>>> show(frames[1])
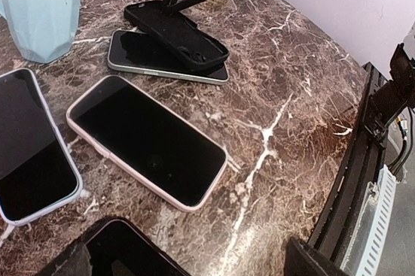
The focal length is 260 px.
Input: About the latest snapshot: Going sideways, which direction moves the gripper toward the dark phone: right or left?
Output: left
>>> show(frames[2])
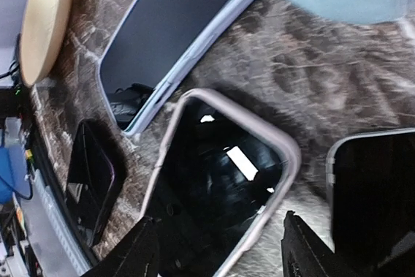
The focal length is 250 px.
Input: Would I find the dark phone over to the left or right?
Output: left
